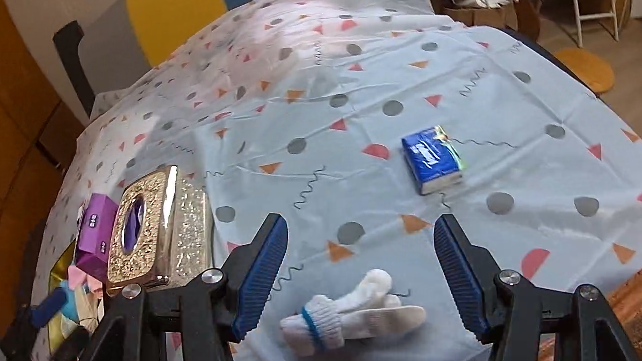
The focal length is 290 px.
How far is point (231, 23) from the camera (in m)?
0.770
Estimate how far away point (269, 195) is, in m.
0.379
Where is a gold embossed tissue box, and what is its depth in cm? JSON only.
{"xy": [159, 236], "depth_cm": 24.5}
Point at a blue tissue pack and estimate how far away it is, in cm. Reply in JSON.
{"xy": [432, 160], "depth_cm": 31.7}
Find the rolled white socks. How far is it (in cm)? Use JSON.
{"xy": [352, 315], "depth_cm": 22.2}
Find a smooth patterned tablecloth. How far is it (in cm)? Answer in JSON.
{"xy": [534, 112], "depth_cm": 35.1}
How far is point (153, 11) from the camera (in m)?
0.790
